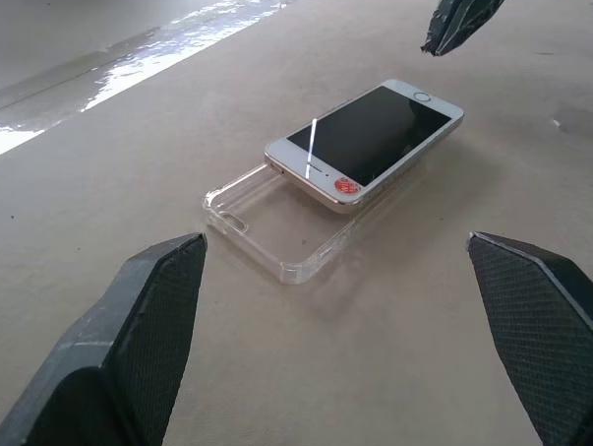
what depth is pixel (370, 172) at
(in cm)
It's 18.1 cm away.
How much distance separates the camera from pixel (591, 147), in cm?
Approximately 23.3 cm.
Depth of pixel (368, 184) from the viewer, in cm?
That's 17.5 cm.
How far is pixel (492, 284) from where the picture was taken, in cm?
9.2 cm, roughly.
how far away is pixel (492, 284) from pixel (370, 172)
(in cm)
roughly 9.7 cm
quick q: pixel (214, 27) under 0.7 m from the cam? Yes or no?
yes
